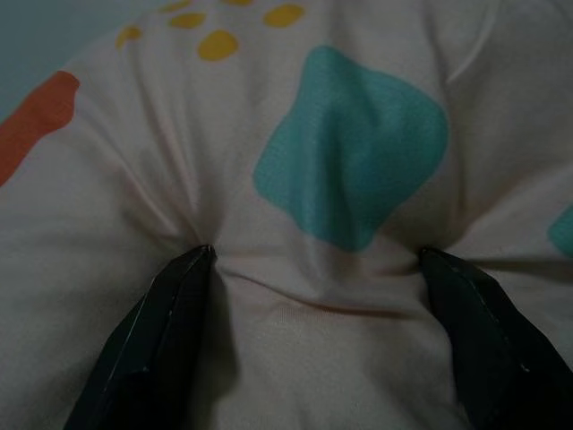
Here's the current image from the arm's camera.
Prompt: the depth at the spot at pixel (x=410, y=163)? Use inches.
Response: About 3.6 in.

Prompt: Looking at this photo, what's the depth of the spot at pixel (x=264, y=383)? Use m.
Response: The camera is 0.082 m from the spot at pixel (x=264, y=383).

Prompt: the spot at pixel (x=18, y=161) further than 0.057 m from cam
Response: Yes.

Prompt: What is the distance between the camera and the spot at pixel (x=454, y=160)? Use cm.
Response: I'd say 9.3 cm.

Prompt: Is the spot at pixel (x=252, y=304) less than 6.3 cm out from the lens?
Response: No.

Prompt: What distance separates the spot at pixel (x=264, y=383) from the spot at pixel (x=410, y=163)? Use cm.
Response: Approximately 6.3 cm.

